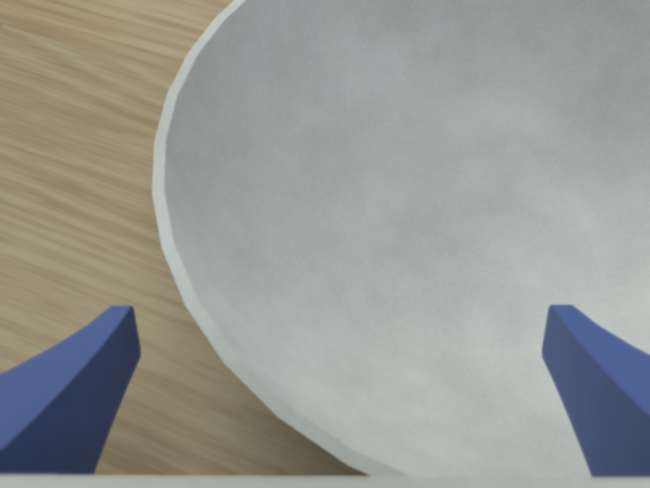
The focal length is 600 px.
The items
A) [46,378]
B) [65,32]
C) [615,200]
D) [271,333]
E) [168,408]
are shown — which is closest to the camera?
[46,378]

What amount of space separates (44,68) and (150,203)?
0.091m

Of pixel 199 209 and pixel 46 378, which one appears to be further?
pixel 199 209

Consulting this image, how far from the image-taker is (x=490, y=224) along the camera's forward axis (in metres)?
0.209

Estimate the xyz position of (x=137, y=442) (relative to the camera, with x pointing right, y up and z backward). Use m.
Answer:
(-0.056, -0.059, -0.179)

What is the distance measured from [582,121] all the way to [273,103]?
112mm

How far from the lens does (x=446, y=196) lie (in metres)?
0.216

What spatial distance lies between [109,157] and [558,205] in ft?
0.552

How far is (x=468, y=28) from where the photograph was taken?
0.223m

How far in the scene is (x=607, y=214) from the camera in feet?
0.683

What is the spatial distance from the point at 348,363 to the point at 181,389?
0.055 meters

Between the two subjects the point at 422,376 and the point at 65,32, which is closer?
the point at 422,376

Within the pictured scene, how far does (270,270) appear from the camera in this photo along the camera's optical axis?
0.596ft

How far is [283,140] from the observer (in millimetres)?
206

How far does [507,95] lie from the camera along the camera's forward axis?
227 mm

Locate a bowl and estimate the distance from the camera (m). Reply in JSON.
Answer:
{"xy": [411, 216], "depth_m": 0.212}

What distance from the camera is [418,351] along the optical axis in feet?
0.608

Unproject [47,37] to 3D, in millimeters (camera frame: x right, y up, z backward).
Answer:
(-124, 92, -269)
